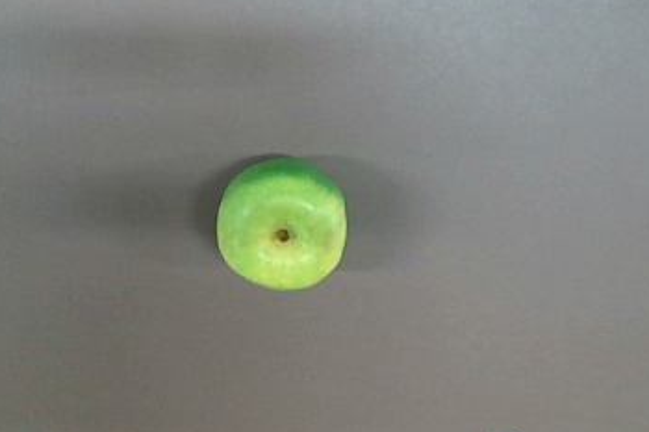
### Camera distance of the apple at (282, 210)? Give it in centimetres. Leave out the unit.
41.6

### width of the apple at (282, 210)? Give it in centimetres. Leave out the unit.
7.6

